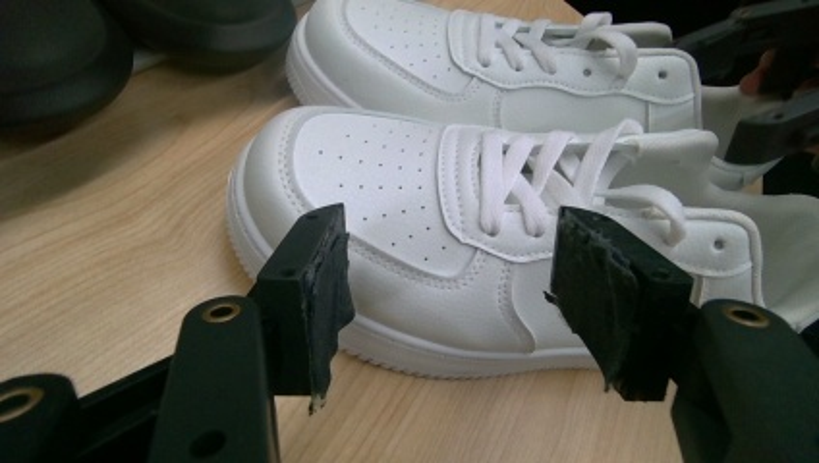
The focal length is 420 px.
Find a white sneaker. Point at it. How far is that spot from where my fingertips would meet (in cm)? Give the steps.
Where the fingertips would meet: pixel (447, 239), depth: about 11.2 cm
White sneaker: pixel (451, 217), depth: about 15.1 cm
Forward = object depth - fingertip depth = 15.1 - 11.2 = 3.9 cm
Right of the fingertips: about 0.5 cm
Down from the fingertips: about -0.7 cm
Distance = sqrt(forward^2 + right^2 + down^2) = sqrt(3.9^2 + 0.5^2 + (-0.7)^2) = 4.0 cm
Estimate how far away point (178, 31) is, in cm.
18.6
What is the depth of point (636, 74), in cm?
19.8
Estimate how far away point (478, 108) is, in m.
0.202
